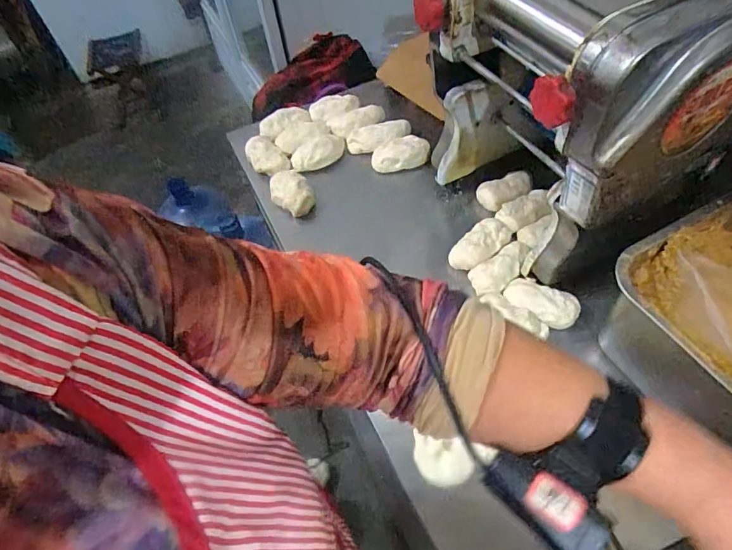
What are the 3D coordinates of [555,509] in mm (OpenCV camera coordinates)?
(105, 130, 260)

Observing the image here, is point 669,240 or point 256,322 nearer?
point 256,322

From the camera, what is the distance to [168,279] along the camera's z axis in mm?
217

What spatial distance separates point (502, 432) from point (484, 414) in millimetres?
16

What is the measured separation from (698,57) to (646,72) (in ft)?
0.144

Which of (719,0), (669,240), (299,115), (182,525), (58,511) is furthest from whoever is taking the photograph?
(299,115)

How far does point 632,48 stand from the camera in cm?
37.5

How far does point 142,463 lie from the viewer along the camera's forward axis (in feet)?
0.634

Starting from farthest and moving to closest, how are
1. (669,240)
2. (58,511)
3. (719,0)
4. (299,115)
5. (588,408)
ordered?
(299,115) > (669,240) > (719,0) > (588,408) > (58,511)

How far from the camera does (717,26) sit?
1.247ft

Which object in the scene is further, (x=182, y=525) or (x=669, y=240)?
(x=669, y=240)

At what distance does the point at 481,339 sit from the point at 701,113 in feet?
1.149

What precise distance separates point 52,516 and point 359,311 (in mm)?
167

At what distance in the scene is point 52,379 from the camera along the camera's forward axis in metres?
0.175

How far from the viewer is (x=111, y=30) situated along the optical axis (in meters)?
2.370

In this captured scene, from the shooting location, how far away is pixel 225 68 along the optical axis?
2.271 meters

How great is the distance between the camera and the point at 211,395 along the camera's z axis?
23.1 centimetres

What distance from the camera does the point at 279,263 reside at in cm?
27.1

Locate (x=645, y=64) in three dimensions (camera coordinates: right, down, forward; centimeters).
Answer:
(22.8, -17.1, 38.1)

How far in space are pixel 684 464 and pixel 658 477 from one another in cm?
1.7

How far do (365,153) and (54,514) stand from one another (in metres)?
0.757

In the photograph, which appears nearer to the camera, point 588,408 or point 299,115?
point 588,408

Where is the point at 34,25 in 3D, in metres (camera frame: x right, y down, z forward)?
(-1.489, -1.119, 2.100)
